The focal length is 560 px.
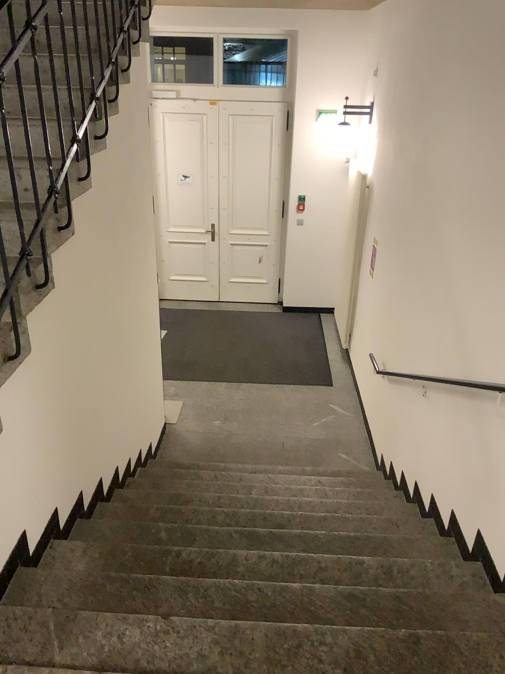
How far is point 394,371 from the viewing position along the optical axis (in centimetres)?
399

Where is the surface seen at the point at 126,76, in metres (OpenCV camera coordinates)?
(-0.77, -1.56, 3.44)

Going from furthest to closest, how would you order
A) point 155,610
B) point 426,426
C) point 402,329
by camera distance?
point 402,329 > point 426,426 > point 155,610

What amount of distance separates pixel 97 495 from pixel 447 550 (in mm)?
1916

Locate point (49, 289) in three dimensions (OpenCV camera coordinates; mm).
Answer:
(-839, -166, 2324)

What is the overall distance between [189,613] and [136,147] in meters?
3.00

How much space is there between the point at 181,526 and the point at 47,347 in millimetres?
1157

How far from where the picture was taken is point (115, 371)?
3518mm

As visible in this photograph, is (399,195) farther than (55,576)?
Yes

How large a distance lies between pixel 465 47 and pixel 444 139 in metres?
0.49

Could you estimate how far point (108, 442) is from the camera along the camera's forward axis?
3.38 m

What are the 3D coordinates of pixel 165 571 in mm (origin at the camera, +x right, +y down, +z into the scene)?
(-345, 972, 2248)

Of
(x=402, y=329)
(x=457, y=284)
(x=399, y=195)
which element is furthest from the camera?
(x=399, y=195)

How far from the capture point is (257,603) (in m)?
2.05

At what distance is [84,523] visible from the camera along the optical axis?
2822 millimetres

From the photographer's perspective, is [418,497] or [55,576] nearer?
[55,576]

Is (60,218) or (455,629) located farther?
(60,218)

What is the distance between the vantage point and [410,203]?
3945 mm

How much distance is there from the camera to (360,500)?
3.51 metres

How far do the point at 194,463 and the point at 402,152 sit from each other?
113 inches

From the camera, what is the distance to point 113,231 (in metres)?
3.28

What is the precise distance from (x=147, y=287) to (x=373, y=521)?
240 centimetres

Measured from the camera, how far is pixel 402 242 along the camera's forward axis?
4129mm
